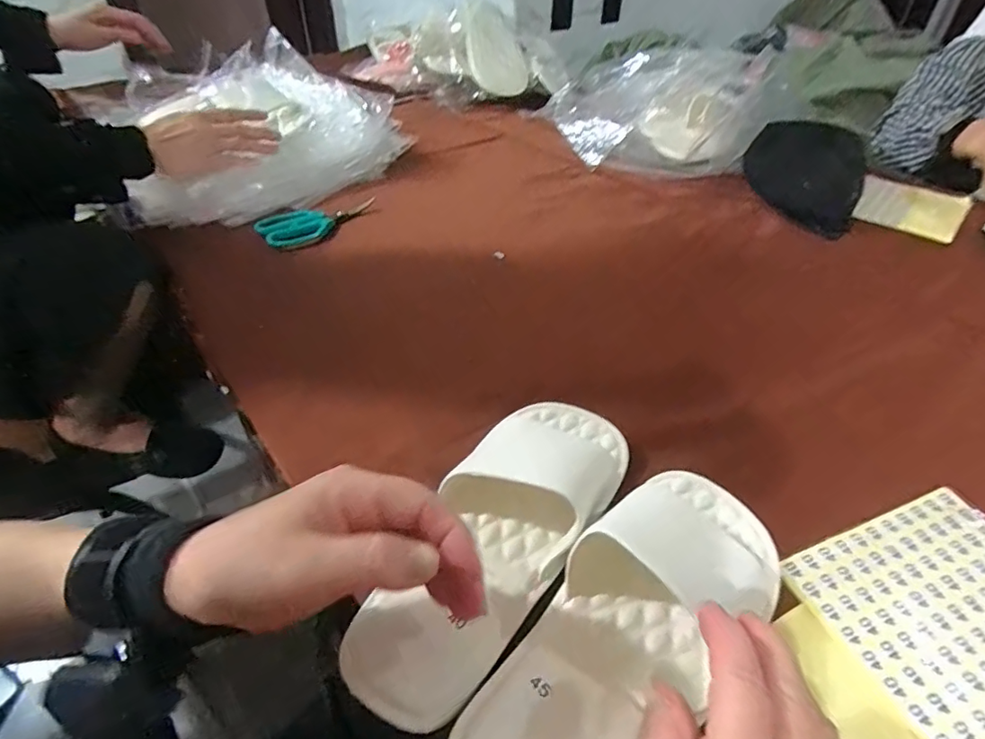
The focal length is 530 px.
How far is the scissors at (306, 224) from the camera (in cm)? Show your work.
Edge pixels: (253, 224), (371, 206)
Physical size across the view ≈ 15.1 cm
Size in the image = √((371 − 253)² + (224 − 206)²) = 119 px
Distance from the camera = focal length × physical size ÷ size in the image = 530 × 15.1 ÷ 119 = 67.3 cm
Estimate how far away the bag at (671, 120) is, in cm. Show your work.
Edge pixels: (544, 111), (797, 111)
Physical size across the view ≈ 42.0 cm
Size in the image = 797 − 544 = 253 px
Distance from the camera = focal length × physical size ÷ size in the image = 530 × 42.0 ÷ 253 = 88.0 cm
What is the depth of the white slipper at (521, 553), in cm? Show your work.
Edge pixels: (587, 410), (370, 712)
Physical size across the view ≈ 22.7 cm
Size in the image = √((587 − 370)² + (712 − 410)²) = 372 px
Distance from the camera = focal length × physical size ÷ size in the image = 530 × 22.7 ÷ 372 = 32.3 cm
